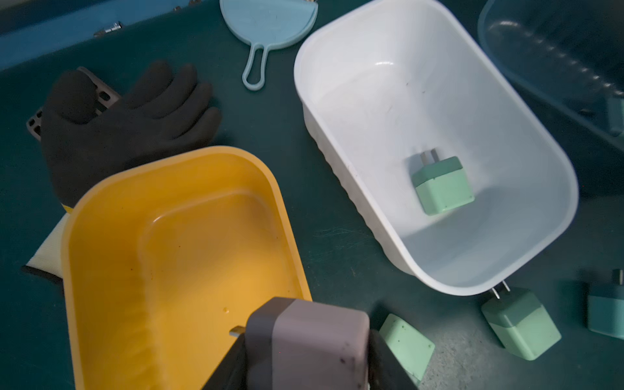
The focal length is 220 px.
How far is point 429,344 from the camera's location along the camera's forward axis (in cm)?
18.9

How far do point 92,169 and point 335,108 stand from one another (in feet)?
0.81

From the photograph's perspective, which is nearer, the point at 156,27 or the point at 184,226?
the point at 184,226

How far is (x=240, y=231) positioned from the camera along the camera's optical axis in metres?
0.22

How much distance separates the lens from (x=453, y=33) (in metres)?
0.20

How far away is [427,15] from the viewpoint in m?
0.20

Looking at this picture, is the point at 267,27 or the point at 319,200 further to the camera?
the point at 267,27

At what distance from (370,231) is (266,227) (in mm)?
107

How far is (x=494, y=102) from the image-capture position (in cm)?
19.4

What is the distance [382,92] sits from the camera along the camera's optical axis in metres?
0.25

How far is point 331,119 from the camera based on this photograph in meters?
0.24

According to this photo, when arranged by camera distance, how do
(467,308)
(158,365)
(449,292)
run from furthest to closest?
1. (467,308)
2. (158,365)
3. (449,292)

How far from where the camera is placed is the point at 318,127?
0.18 meters

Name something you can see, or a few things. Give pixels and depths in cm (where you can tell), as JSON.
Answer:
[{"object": "blue plug", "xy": [615, 114]}, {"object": "pink plug", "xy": [305, 334], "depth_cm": 6.4}, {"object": "black glove", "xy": [128, 125], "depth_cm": 21.0}]

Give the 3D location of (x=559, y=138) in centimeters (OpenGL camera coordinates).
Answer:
(23.2, 6.1, -20.2)

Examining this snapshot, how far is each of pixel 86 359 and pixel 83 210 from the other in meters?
0.10

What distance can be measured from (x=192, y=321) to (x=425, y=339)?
0.691ft

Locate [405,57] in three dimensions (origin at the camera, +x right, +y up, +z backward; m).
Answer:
(0.107, 0.157, -0.242)
